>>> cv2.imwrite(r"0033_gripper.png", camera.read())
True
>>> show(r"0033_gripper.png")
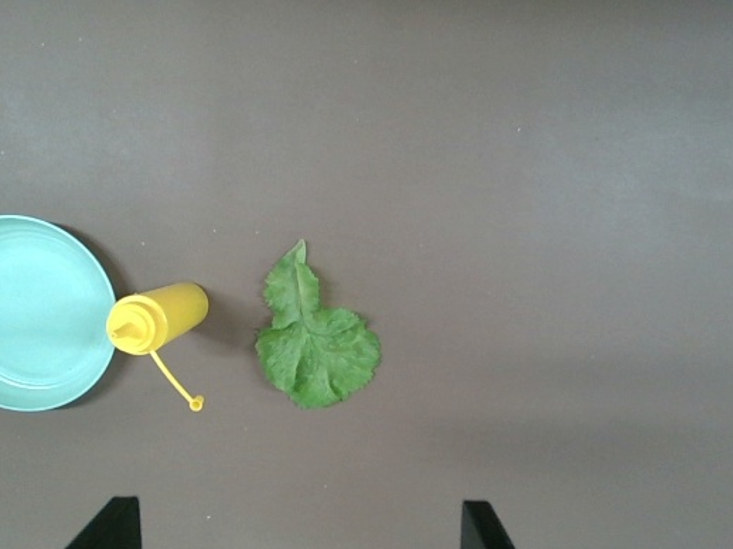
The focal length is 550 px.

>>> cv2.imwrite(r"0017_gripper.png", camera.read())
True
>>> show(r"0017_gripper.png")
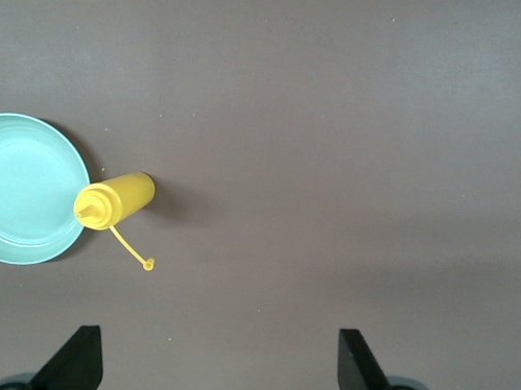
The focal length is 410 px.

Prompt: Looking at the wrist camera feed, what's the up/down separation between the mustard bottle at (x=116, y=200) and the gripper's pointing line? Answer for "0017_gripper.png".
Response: 0.9 inches up.

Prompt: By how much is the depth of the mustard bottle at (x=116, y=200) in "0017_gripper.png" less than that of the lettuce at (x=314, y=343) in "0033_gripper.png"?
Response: 6.3 inches.

